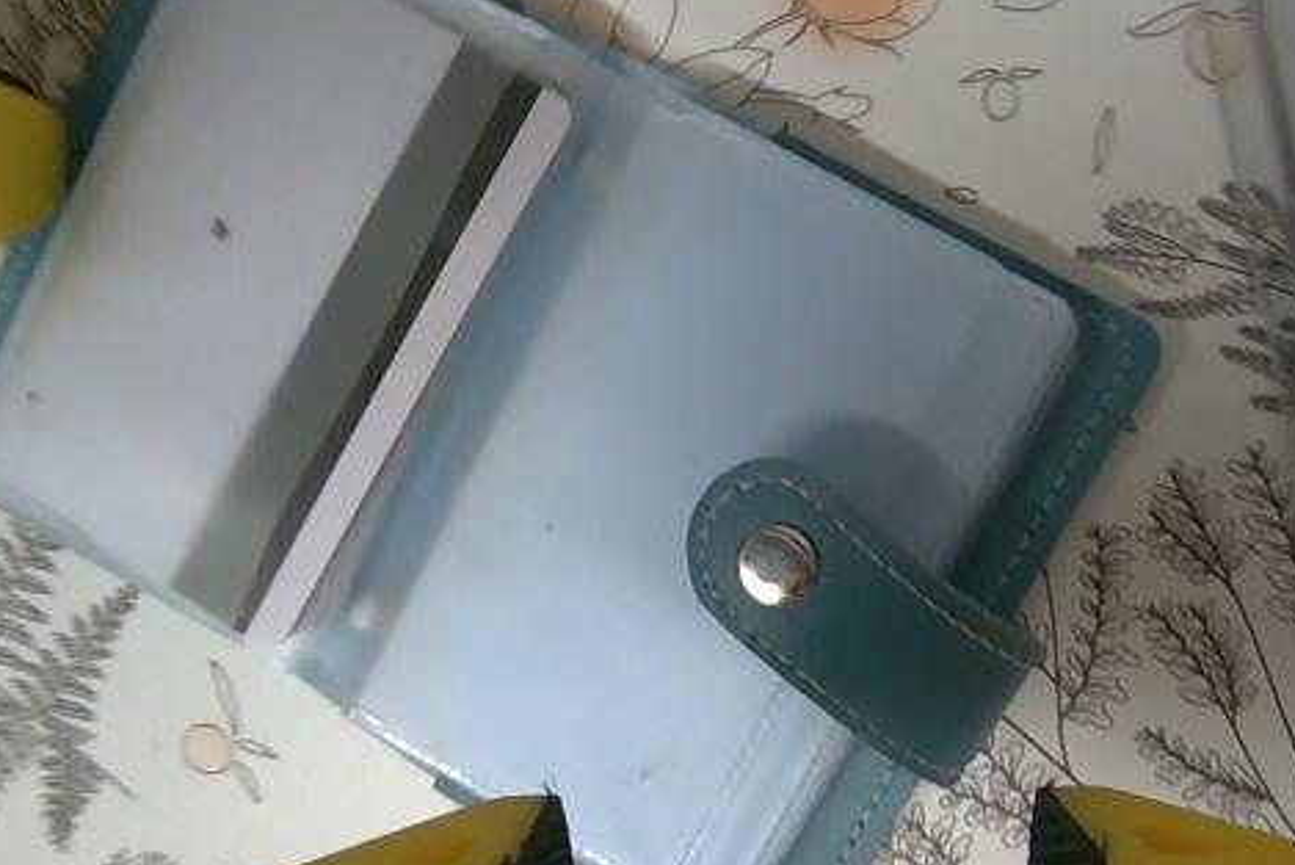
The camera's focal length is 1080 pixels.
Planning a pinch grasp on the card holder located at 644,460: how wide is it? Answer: Somewhere near 0.096 meters.
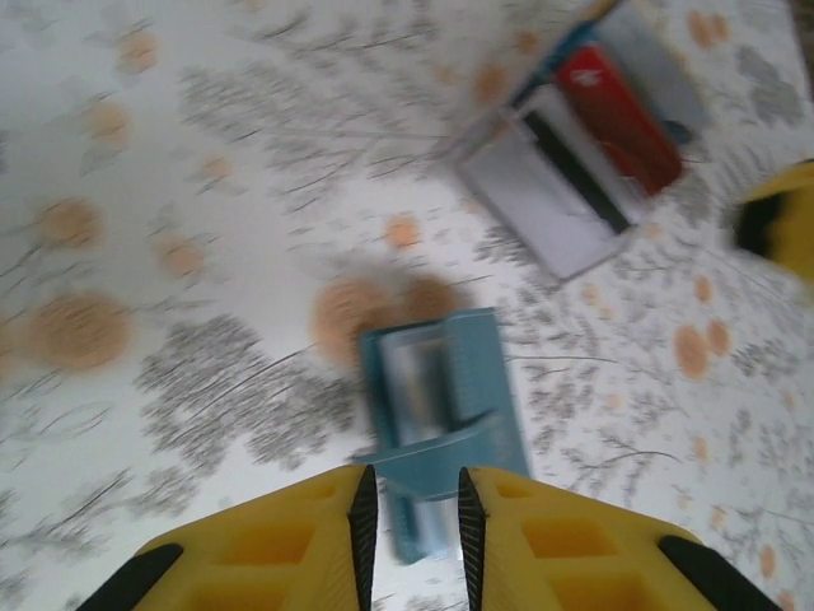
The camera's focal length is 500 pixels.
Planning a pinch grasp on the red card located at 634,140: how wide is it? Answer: Somewhere near 0.028 meters.
